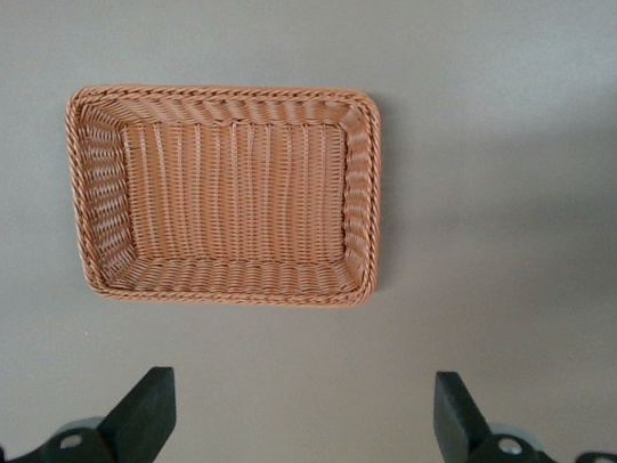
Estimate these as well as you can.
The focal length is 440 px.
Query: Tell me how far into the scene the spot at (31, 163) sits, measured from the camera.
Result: 57.3 cm.
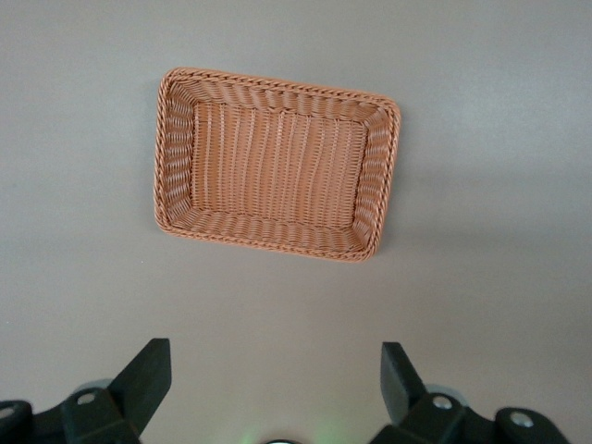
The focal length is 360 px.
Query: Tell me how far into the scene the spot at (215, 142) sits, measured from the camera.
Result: 57.2 cm.
